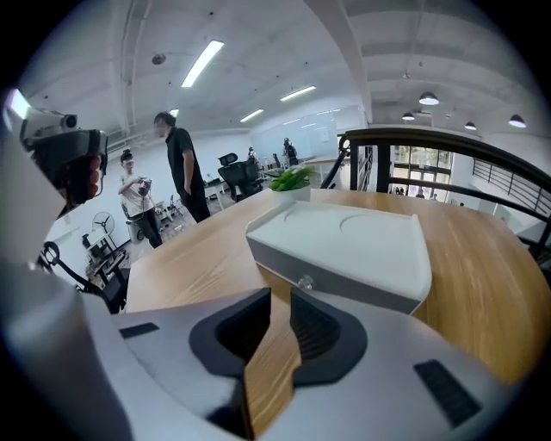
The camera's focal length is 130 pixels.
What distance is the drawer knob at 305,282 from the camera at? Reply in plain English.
The drawer knob at 305,282 sits 156 mm from the camera.
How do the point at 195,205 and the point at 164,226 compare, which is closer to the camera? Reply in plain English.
Between the point at 164,226 and the point at 195,205, the nearer to the camera turns out to be the point at 195,205.
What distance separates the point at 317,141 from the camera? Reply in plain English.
The z-distance from the camera to the point at 317,141 is 4109 mm.
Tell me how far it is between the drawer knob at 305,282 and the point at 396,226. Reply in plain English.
Measured point to point, the drawer knob at 305,282 and the point at 396,226 are 153 mm apart.
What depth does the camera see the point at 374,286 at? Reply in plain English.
The point at 374,286 has a depth from the camera of 97 mm.
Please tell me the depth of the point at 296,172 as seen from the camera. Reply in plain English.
Along the camera's viewing axis, the point at 296,172 is 296 mm out.
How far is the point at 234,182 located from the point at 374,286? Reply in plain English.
Measured in 3D, the distance from the point at 234,182 to the point at 374,286 is 2273 mm.
